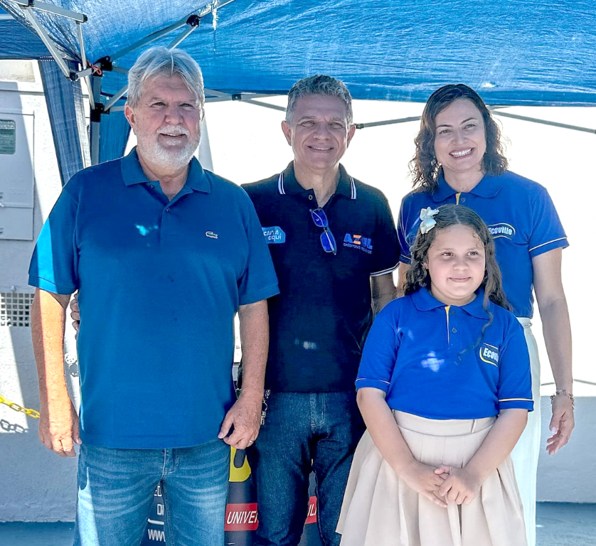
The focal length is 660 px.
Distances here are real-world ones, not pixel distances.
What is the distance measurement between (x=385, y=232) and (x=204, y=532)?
1.19 meters

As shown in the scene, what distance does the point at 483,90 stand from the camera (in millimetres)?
3555

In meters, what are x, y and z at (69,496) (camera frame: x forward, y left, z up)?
(4.25, 1.48, -1.44)

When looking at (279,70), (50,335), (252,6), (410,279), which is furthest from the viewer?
(279,70)

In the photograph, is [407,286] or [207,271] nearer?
[207,271]

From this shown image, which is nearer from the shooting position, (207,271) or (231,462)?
(207,271)

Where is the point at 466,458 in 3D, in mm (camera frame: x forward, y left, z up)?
(2004, -514, -564)

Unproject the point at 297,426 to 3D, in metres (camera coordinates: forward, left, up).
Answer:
(2.19, 0.00, -0.51)

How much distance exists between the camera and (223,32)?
2975mm

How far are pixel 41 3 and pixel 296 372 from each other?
1.58 meters

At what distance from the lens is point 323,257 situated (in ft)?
7.39

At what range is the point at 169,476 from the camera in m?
1.92

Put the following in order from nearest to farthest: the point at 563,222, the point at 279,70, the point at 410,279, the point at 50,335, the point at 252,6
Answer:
the point at 50,335
the point at 410,279
the point at 252,6
the point at 279,70
the point at 563,222

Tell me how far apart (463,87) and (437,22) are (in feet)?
1.98

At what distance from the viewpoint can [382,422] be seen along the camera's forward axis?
6.64ft

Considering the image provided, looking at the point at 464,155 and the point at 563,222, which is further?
the point at 563,222

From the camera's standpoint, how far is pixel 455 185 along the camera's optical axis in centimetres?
237

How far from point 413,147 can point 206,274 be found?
3039 mm

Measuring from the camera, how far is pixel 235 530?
2490mm

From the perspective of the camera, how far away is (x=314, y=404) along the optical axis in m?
2.19

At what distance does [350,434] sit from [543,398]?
2853mm

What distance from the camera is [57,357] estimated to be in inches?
75.4

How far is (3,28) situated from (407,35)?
1.76 metres
